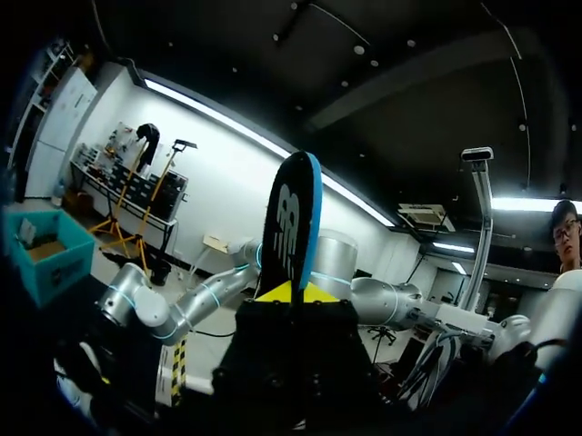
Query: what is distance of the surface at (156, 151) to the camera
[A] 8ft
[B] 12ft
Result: [A] 8ft
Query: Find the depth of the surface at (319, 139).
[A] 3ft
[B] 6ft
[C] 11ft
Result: [C] 11ft
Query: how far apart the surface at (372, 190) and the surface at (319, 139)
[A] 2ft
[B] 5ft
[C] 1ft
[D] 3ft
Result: [B] 5ft
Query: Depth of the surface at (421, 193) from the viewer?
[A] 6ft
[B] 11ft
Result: [B] 11ft
